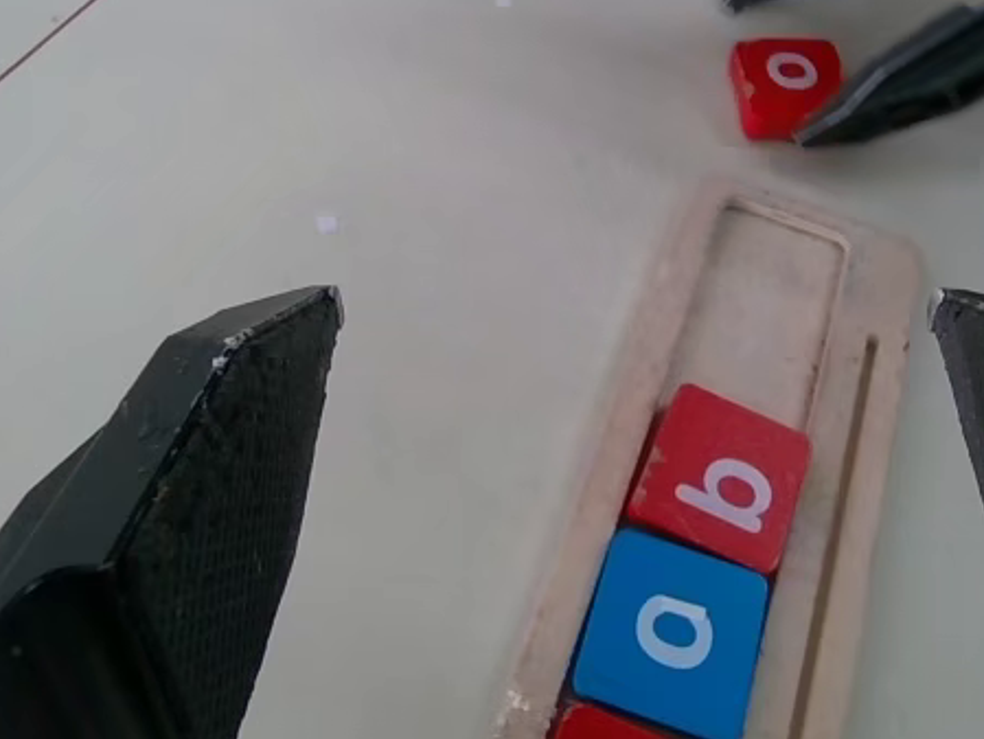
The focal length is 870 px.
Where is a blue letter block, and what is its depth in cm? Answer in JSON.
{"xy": [669, 652], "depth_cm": 15.3}
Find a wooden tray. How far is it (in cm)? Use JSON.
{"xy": [781, 305], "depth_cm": 20.6}
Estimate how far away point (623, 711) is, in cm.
14.9
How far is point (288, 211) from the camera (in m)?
0.207
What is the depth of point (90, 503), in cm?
6.1
